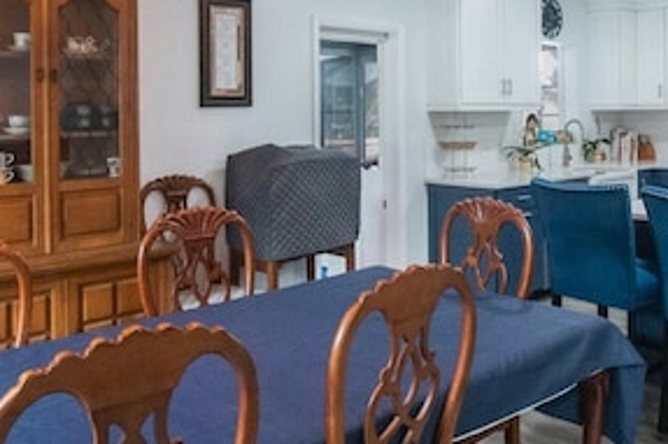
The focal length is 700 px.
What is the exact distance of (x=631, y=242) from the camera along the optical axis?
9.68ft

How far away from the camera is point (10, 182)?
3149 mm

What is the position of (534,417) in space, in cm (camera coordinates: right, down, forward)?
(94, 89, 337)

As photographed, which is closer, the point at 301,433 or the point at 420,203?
the point at 301,433

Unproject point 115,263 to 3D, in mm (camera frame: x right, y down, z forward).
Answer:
(-988, 170, 3352)

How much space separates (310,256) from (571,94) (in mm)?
3667

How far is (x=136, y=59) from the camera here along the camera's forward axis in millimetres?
3361

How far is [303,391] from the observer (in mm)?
1696

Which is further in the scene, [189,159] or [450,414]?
[189,159]

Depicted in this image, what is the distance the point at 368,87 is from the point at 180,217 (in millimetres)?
2607

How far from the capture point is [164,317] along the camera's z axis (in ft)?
7.47

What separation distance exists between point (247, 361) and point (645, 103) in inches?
242

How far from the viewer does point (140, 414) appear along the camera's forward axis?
117 centimetres

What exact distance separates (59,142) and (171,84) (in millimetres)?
786

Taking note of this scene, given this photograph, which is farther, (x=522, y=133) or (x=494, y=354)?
(x=522, y=133)

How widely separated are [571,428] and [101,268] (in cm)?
223

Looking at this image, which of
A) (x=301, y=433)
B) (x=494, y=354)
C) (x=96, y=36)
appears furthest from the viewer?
(x=96, y=36)

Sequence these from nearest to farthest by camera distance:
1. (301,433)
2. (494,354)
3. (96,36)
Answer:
(301,433) < (494,354) < (96,36)

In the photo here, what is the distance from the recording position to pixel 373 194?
16.4 ft

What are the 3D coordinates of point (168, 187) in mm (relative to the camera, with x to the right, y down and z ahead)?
(-856, -202, 3764)

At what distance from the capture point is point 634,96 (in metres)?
6.43

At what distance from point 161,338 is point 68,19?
2546 mm

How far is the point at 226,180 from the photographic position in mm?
4080
